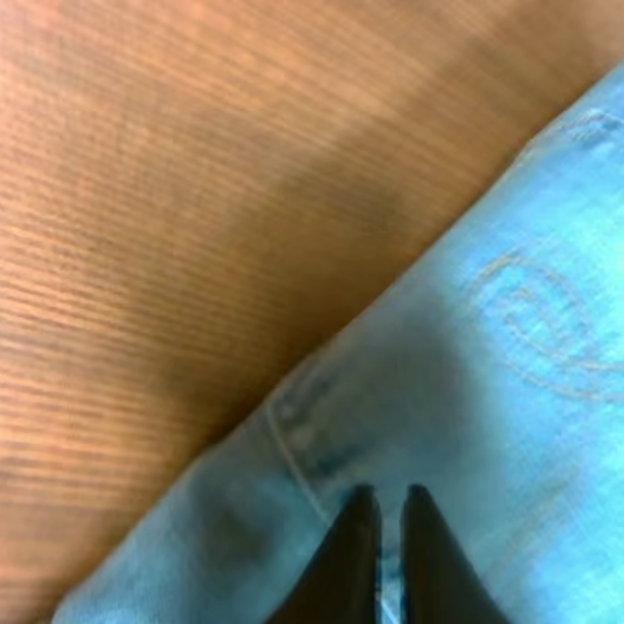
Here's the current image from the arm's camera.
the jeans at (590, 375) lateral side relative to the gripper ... Right
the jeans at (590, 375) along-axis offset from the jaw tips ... 0.09 m
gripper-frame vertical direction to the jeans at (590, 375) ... Down
